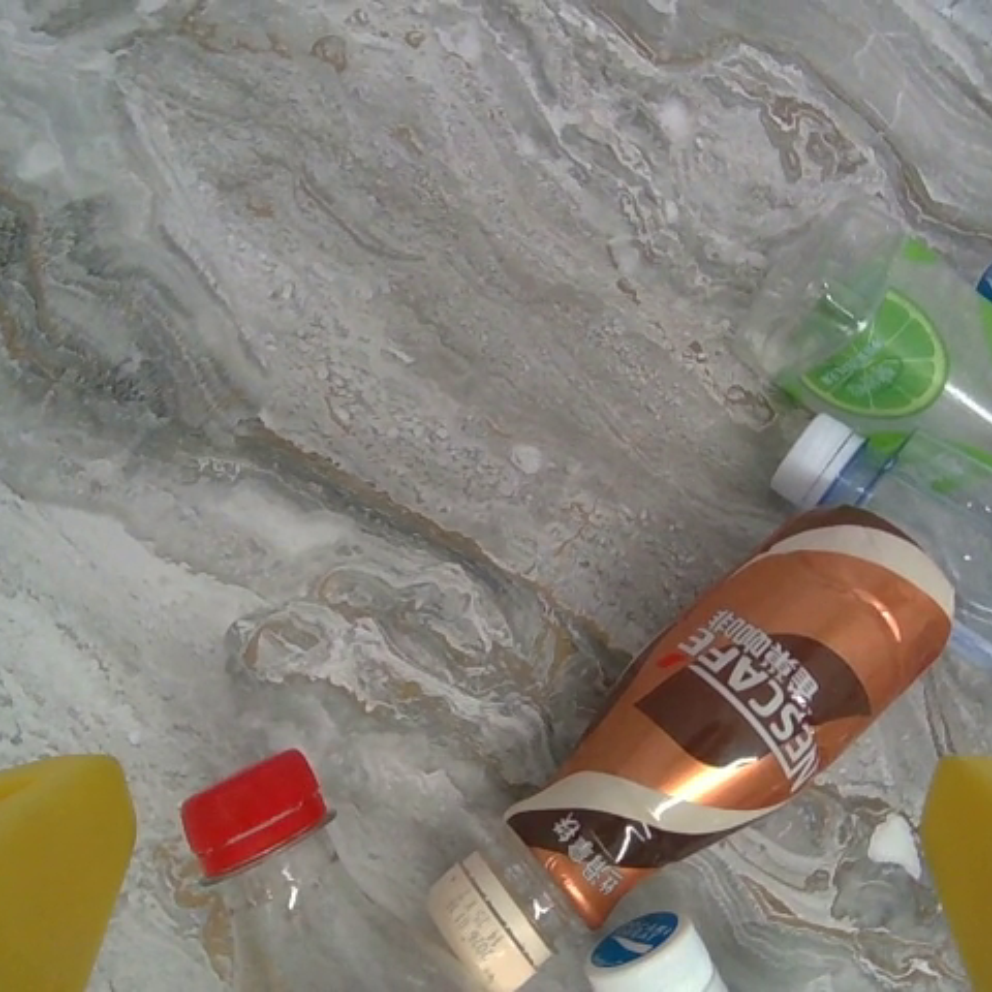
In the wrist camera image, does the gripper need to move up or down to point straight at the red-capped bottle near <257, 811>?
Down.
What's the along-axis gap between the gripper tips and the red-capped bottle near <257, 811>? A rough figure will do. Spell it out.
Six centimetres.
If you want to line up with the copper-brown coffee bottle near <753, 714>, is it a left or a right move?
Right.
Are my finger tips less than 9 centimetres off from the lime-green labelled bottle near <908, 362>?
No.
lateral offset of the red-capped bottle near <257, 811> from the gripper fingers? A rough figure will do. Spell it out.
Six centimetres to the left.
